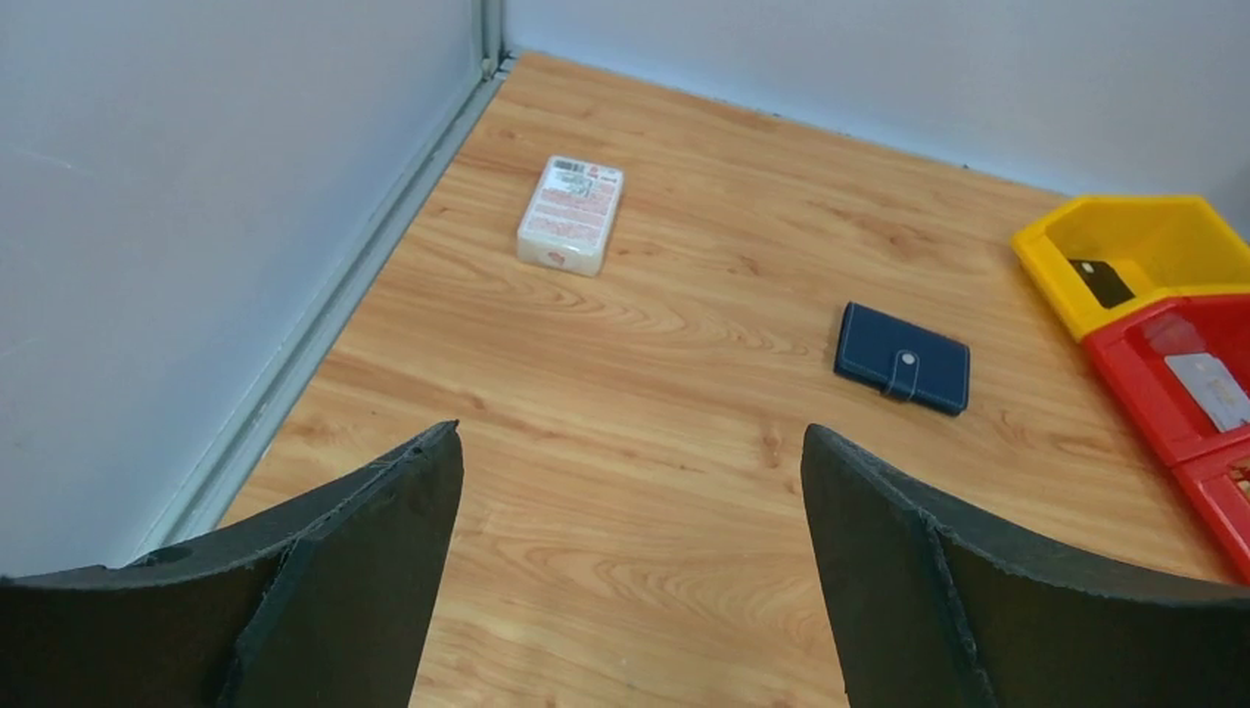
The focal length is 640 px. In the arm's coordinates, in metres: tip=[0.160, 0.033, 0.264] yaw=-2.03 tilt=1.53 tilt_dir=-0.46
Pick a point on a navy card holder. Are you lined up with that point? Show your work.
Navy card holder: at (896, 357)
Spot straight below the gripper: (566, 666)
Gap right in the picture ≈ 0.242 m
Gap up in the picture ≈ 0.228 m
Picture right, in the arm's axes = (cos(yaw), sin(yaw)) = (cos(-2.03), sin(-2.03)) = (-0.443, -0.896)
Picture up, in the arm's axes = (-sin(yaw), cos(yaw)) = (0.896, -0.443)
Move = gap right · picture right + gap up · picture up = 0.242 · (-0.443, -0.896) + 0.228 · (0.896, -0.443) = (0.097, -0.318) m
Target = tip + move = (0.160, 0.033) + (0.097, -0.318) = (0.257, -0.285) m
Length of the move = √(0.097² + (-0.318)²) = 0.332 m
Lined up (within 0.02 m)? 0.332 ≥ 0.02, so no
